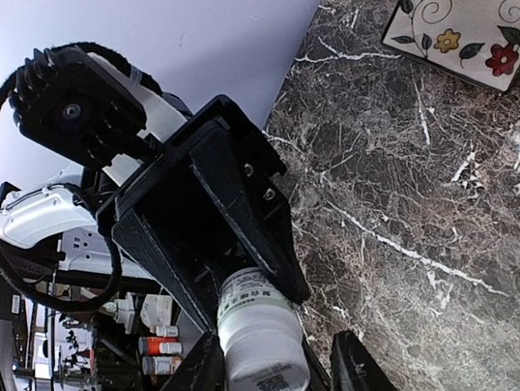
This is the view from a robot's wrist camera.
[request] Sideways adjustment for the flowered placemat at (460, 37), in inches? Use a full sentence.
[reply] The lateral offset of the flowered placemat at (460, 37) from the gripper fingertips is 8.2 inches right.
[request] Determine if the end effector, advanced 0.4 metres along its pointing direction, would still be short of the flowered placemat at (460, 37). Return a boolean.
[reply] False
